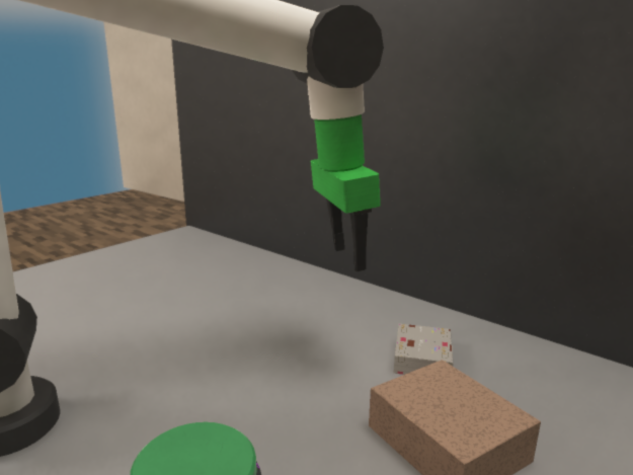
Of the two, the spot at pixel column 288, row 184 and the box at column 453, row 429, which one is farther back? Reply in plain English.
The spot at pixel column 288, row 184 lies farther out.
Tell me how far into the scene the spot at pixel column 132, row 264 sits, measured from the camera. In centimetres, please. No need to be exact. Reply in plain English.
That's 102 cm.
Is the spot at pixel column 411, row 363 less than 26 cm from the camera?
no
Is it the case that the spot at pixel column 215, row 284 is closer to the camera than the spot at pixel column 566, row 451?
no
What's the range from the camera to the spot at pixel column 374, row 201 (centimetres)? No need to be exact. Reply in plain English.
The depth is 55 cm.
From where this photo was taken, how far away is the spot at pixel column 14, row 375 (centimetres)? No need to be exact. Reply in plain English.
49 cm from the camera.
